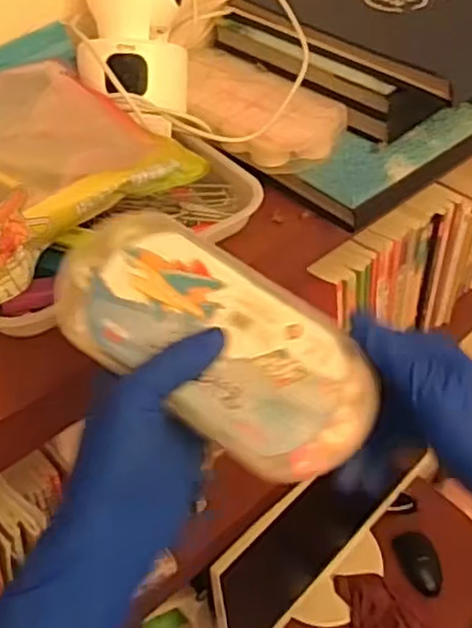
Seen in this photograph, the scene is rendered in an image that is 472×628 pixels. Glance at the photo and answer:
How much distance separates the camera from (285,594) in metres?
1.089

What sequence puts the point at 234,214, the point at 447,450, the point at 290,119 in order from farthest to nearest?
the point at 290,119
the point at 234,214
the point at 447,450

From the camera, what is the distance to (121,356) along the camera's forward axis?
34.2 cm

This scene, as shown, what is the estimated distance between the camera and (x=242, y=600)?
1050 millimetres

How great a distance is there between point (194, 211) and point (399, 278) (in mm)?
340

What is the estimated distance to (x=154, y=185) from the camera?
0.458m

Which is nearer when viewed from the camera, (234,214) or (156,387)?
(156,387)

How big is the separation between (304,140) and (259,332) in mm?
245

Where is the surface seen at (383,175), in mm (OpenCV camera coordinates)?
(117, -109, 540)

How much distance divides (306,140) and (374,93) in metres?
0.065

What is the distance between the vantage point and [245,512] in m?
0.782

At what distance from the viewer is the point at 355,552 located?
120.0cm

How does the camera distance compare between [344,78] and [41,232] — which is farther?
[344,78]

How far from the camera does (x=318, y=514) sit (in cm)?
112.2

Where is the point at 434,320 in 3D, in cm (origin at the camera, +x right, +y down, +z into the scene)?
(26.0, 0.8, 90.5)

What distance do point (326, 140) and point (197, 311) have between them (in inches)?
10.19

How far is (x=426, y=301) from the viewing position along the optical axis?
86.6 cm

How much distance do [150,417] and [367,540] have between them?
3.177 ft

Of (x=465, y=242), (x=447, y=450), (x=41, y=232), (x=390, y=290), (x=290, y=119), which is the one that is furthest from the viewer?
(x=465, y=242)

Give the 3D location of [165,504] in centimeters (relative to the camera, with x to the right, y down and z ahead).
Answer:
(-3.3, 9.0, 33.2)

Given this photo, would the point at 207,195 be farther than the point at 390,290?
No

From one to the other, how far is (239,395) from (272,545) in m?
0.811

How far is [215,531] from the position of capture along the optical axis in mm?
756
